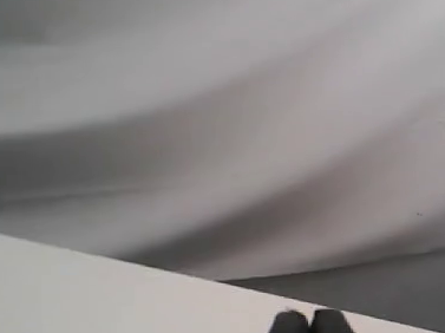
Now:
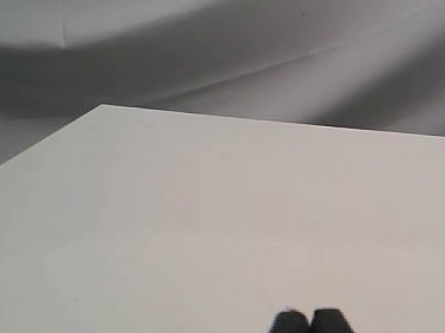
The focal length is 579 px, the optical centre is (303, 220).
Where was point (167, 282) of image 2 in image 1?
out of view
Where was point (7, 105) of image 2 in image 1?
out of view
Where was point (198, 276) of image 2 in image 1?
out of view
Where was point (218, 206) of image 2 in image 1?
out of view
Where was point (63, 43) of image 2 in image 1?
out of view
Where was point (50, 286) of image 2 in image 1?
out of view
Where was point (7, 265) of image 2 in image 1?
out of view
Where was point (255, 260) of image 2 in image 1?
out of view
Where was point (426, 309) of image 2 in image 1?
out of view
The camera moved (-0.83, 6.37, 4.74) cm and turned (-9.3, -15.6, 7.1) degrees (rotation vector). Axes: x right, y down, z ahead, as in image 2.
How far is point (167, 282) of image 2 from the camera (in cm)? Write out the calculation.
In image 1: out of view, so can't triangulate
Depth ≈ 45.3 cm
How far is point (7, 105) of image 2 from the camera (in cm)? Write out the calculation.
In image 1: out of view, so can't triangulate
Depth ≈ 108.1 cm
